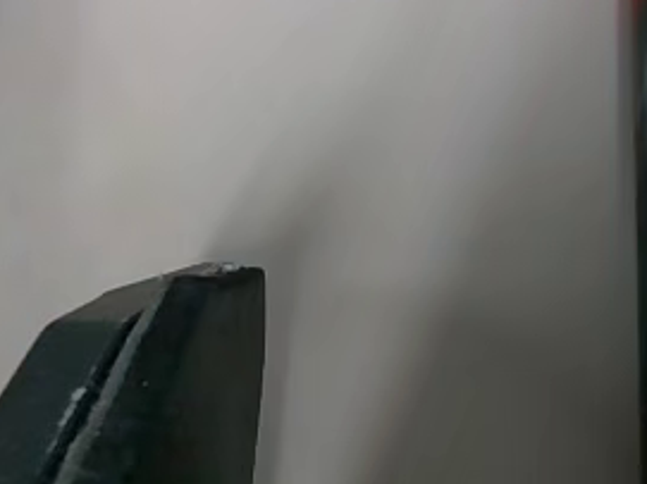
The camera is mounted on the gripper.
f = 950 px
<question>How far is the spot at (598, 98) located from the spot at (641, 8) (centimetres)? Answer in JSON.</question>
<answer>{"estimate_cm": 1.4}</answer>
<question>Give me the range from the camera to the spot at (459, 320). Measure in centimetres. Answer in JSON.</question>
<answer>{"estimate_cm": 10.7}</answer>
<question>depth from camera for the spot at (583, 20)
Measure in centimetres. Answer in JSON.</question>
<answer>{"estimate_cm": 12.2}</answer>
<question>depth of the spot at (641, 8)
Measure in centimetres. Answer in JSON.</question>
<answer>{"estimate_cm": 10.6}</answer>
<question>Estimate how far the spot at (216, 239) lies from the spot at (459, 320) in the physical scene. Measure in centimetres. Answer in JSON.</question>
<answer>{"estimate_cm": 3.1}</answer>
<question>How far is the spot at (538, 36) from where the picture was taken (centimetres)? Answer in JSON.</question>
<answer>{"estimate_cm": 12.1}</answer>
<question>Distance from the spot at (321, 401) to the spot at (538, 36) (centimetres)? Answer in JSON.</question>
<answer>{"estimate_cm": 5.5}</answer>
